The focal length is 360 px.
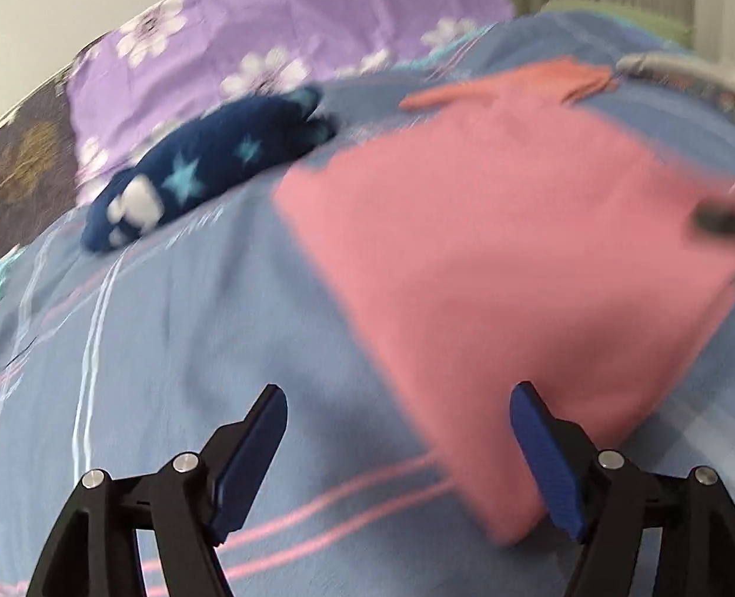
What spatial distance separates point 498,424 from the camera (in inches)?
4.57

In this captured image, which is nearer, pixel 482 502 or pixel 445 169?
pixel 482 502

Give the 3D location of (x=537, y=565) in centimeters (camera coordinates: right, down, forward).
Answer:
(5.5, 9.2, 8.9)

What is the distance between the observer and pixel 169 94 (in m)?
0.768

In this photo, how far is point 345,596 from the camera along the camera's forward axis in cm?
9.9

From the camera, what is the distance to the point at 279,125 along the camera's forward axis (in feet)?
1.101

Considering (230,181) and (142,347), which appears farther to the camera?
(230,181)

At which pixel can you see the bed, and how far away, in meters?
[170, 323], 0.222 meters

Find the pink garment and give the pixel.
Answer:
(499, 263)

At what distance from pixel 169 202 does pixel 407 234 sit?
1.079 feet

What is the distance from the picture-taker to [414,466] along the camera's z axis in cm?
12.8

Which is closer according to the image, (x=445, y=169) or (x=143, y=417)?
(x=143, y=417)

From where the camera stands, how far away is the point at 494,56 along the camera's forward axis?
583mm

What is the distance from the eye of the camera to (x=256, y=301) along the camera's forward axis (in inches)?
8.37

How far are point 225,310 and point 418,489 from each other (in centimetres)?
15.5

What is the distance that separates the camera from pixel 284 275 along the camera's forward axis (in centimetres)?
22.1

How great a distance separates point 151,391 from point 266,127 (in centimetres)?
26.4

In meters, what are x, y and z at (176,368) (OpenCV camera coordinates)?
(-0.115, 0.041, 0.193)

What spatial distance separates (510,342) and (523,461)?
0.045m
